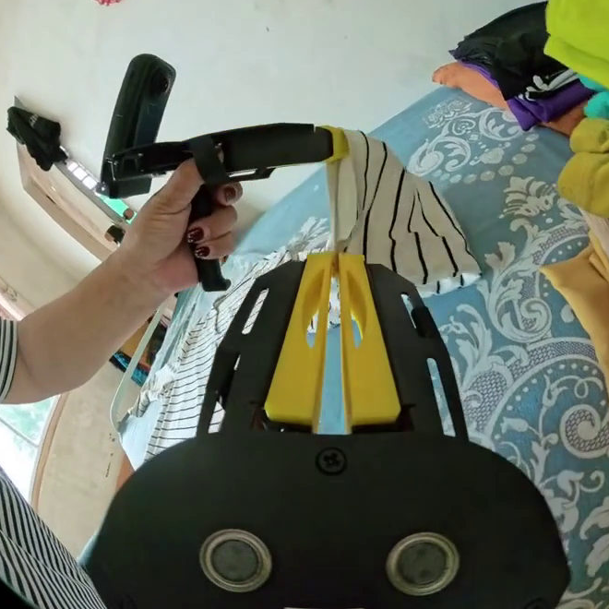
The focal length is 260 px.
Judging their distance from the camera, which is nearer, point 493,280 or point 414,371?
point 414,371

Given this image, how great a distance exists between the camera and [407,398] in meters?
0.064

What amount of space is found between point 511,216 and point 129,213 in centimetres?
184.2

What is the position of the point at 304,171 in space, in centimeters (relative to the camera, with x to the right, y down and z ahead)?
(-0.5, -48.6, 86.5)

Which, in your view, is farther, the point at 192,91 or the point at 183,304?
the point at 183,304

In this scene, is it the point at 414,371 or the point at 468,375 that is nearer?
the point at 414,371

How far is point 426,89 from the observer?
1.675 ft

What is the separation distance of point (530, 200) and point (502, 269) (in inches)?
3.71

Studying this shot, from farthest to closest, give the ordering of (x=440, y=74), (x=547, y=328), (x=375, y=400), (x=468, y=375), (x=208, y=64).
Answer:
(x=208, y=64) → (x=440, y=74) → (x=468, y=375) → (x=547, y=328) → (x=375, y=400)

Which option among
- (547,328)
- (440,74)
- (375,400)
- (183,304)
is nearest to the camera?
(375,400)

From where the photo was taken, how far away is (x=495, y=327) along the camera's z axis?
0.184m

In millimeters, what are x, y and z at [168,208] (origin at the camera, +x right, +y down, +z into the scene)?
(-90, -59, 148)

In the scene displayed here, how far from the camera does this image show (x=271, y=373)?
0.242 feet

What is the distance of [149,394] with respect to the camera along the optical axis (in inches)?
34.95

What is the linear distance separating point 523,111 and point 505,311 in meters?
0.283

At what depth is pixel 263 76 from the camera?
59.7 centimetres

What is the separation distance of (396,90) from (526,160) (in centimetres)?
55.4

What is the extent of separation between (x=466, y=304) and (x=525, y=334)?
6.6 centimetres

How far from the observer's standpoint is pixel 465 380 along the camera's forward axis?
18.6cm

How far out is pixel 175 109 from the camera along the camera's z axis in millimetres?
741

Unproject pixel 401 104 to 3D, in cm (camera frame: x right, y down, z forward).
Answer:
(28.2, -58.2, 57.5)

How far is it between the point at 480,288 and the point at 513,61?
0.286 m

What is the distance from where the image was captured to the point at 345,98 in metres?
0.606
